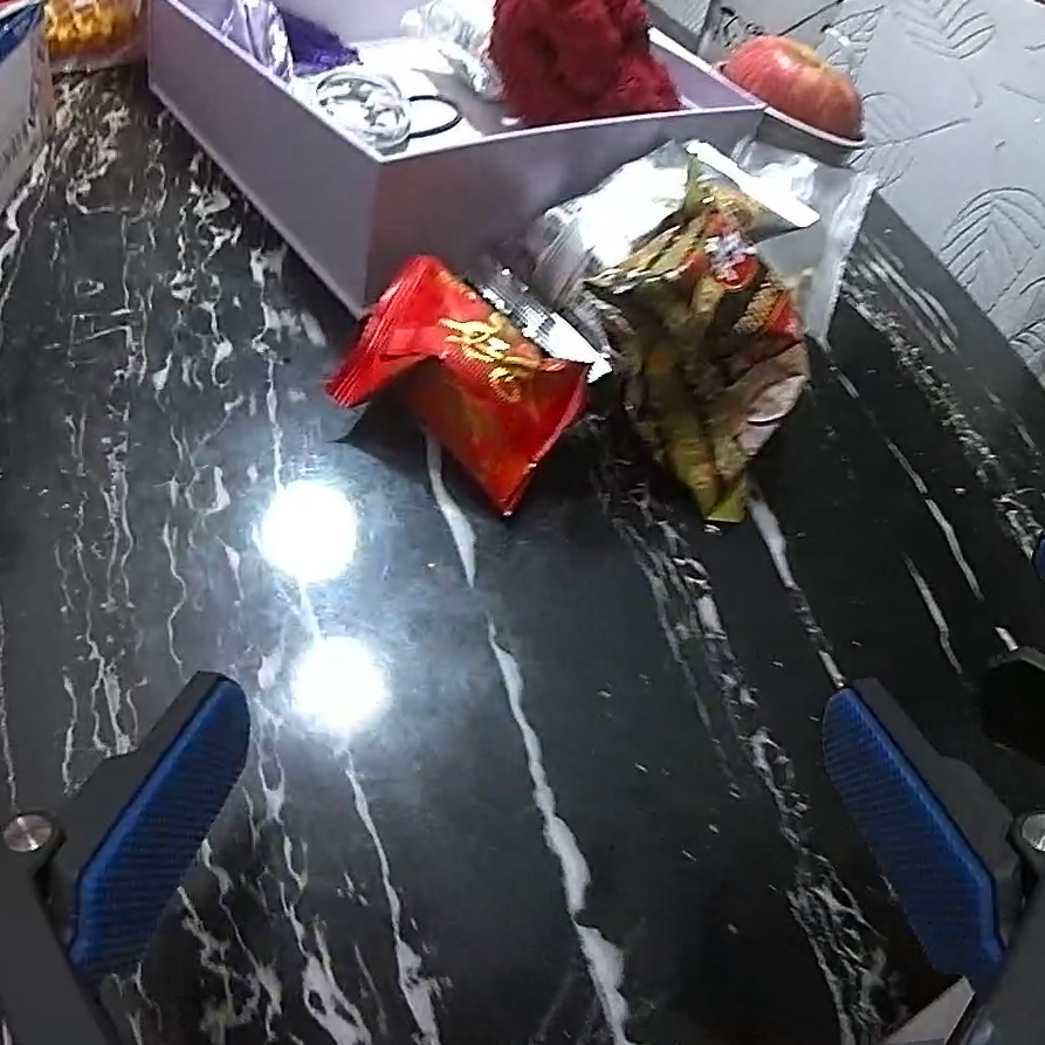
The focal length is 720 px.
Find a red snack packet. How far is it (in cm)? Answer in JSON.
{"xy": [460, 382], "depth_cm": 18.2}
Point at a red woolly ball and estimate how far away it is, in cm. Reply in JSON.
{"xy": [581, 40], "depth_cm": 27.2}
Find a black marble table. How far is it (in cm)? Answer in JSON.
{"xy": [253, 408], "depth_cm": 19.6}
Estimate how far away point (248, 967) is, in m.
0.112
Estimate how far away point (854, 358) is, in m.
0.291
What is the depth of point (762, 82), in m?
0.311
